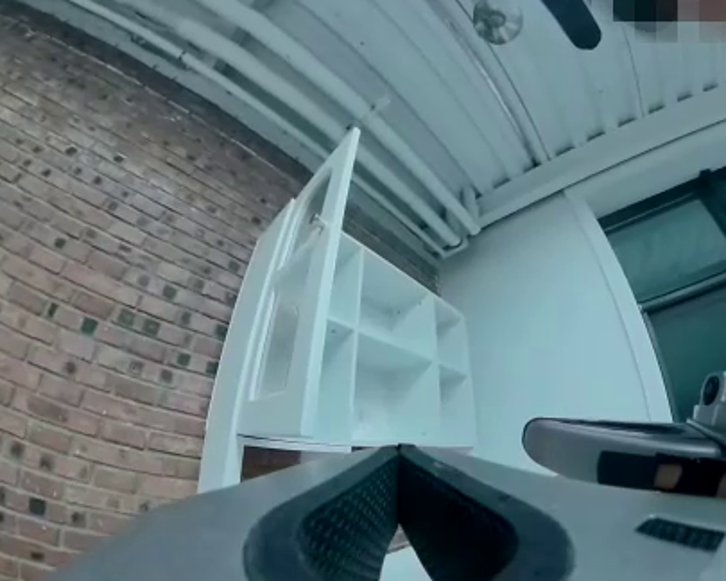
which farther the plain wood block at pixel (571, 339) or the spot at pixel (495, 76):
Plain wood block not visible
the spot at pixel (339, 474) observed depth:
7.9 centimetres
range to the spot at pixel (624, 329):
91.1 centimetres
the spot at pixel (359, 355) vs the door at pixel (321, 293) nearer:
The door at pixel (321, 293)
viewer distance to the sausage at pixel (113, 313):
Not visible
